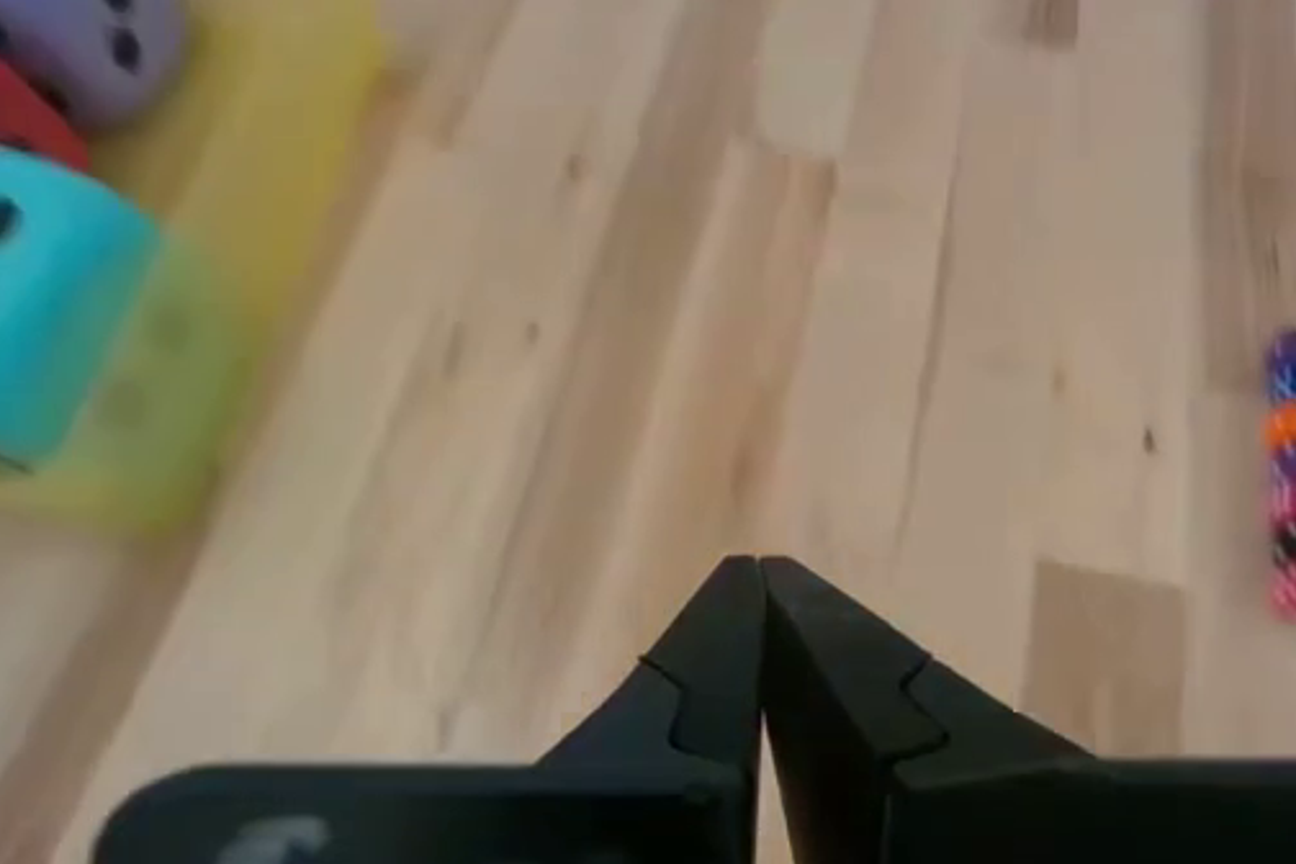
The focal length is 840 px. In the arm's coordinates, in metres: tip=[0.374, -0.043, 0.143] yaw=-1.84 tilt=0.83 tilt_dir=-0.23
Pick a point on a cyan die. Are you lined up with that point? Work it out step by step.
Cyan die: at (6, 250)
Going straight down, the gripper lands at: (747, 745)
Error right in the image ~ -0.195 m
Error up in the image ~ 0.113 m
Image right, in the arm's axes = (cos(yaw), sin(yaw)) = (cos(-1.84), sin(-1.84)) = (-0.266, -0.964)
Image up, in the arm's axes = (-sin(yaw), cos(yaw)) = (0.964, -0.266)
Move = error right * image right + error up * image up = -0.195 * (-0.266, -0.964) + 0.113 * (0.964, -0.266) = (0.161, 0.158) m
New position = tip + move = (0.374, -0.043) + (0.161, 0.158) = (0.535, 0.115) m
Length of the move = sqrt(0.161**2 + 0.158**2) = 0.226 m
Lined up (within 0.02 m)? 0.226 >= 0.02, so no
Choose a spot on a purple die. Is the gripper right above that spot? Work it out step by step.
Purple die: at (86, 27)
Going straight down, the gripper lands at: (747, 745)
Error right in the image ~ -0.241 m
Error up in the image ~ 0.246 m
Image right, in the arm's axes = (cos(yaw), sin(yaw)) = (cos(-1.84), sin(-1.84)) = (-0.266, -0.964)
Image up, in the arm's axes = (-sin(yaw), cos(yaw)) = (0.964, -0.266)
Move = error right * image right + error up * image up = -0.241 * (-0.266, -0.964) + 0.246 * (0.964, -0.266) = (0.301, 0.167) m
New position = tip + move = (0.374, -0.043) + (0.301, 0.167) = (0.675, 0.124) m
Length of the move = sqrt(0.301**2 + 0.167**2) = 0.344 m
Lined up (within 0.02 m)? 0.344 >= 0.02, so no
